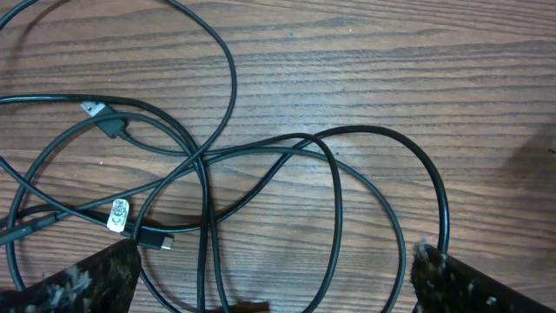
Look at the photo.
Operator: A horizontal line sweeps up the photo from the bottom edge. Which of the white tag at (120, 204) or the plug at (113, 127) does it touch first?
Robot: The white tag
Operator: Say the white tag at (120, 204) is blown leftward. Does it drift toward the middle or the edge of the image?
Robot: The edge
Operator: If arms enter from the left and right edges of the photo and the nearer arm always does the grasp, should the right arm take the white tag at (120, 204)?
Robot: No
